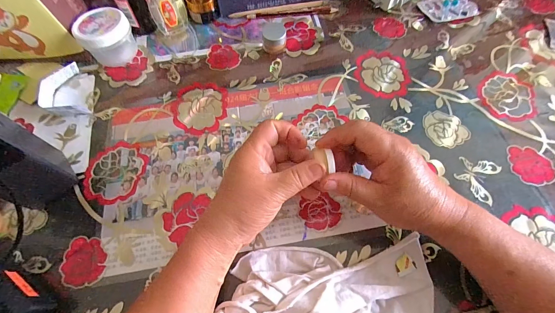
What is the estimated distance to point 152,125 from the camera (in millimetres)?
350

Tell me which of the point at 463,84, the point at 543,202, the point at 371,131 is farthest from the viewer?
the point at 463,84

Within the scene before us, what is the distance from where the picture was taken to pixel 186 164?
0.33 meters

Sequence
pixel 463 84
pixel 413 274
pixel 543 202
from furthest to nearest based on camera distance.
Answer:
pixel 463 84
pixel 543 202
pixel 413 274

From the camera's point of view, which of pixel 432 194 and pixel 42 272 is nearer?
pixel 432 194

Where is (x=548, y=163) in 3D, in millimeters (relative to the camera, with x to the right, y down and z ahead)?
(307, 8, 318)

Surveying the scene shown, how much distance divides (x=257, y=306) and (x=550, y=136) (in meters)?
0.38

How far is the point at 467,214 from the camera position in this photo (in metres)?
0.23

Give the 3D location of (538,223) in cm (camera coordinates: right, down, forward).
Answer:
(26.9, 6.9, 29.0)

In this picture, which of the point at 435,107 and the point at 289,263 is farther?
the point at 435,107

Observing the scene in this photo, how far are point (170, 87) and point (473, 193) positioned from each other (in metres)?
0.39

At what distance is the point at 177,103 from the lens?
36.3 cm

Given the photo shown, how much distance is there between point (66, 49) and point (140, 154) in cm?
19.2

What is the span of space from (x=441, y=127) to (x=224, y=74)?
0.29m

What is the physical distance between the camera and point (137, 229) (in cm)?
29.5

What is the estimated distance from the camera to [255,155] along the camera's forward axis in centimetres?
23.5

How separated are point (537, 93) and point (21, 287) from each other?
606mm

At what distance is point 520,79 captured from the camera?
0.37 meters

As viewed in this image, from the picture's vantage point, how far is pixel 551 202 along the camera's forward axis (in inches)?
11.74

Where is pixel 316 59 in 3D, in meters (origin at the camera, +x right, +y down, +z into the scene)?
(0.054, -0.136, 0.391)

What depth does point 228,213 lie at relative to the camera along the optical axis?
221 mm

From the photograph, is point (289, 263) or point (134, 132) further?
point (134, 132)

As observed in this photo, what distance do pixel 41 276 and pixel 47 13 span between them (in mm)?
298
